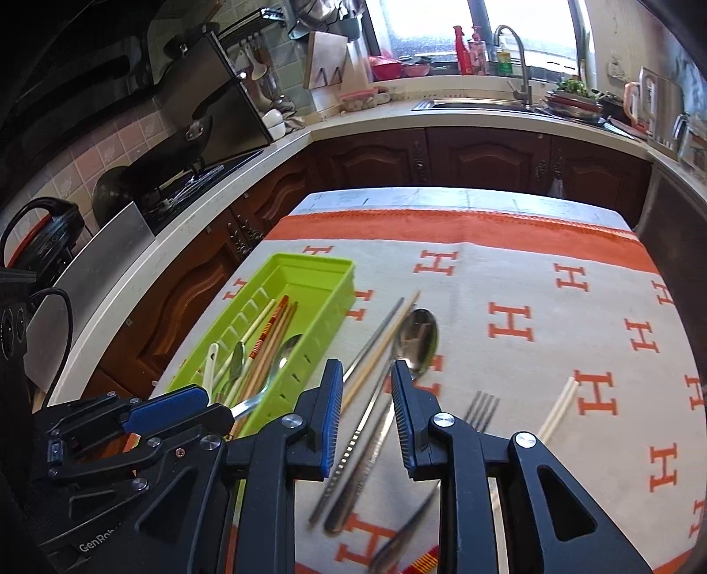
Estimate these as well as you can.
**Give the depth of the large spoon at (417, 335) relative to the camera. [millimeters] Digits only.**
229

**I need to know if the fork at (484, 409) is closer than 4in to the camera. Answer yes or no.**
No

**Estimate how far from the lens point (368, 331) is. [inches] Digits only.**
10.6

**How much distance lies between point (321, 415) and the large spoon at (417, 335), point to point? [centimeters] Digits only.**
15.8

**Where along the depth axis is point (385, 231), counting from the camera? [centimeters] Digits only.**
38.7

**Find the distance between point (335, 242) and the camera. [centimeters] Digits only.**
39.3

